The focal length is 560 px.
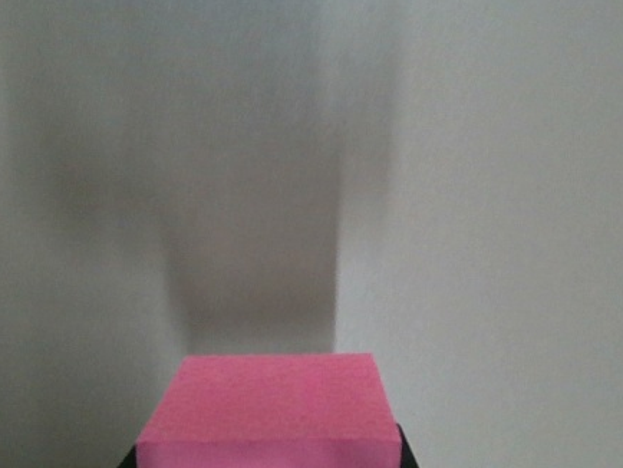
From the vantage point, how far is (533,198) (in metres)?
0.235

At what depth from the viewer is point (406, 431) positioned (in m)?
0.251

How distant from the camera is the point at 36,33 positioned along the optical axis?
206 mm

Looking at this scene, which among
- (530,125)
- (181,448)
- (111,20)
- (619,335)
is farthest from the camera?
(619,335)

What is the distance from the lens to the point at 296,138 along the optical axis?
22.1 centimetres

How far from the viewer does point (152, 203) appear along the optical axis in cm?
22.1

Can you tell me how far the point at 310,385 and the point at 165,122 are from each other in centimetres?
11.9

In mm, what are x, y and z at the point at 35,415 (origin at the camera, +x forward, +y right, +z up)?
(234, -119, -78)

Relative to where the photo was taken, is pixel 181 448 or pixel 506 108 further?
pixel 506 108

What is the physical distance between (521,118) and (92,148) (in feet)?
0.561

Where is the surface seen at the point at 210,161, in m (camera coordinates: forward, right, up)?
(0.220, -0.040, 0.028)

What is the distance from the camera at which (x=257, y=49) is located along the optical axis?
214 millimetres

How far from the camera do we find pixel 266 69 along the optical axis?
0.216 meters

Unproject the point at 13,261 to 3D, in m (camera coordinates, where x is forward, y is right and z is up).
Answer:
(0.221, -0.119, -0.011)

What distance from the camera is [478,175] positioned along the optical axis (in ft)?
0.757

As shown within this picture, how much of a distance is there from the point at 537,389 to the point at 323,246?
121 mm

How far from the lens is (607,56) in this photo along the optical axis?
0.226m

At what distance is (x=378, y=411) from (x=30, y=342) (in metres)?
0.161

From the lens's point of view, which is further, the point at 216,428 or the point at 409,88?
the point at 409,88

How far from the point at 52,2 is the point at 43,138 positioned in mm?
49

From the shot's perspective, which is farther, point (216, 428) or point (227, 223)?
point (227, 223)

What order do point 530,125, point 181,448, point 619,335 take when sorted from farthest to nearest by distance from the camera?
point 619,335, point 530,125, point 181,448

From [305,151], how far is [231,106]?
0.109 feet
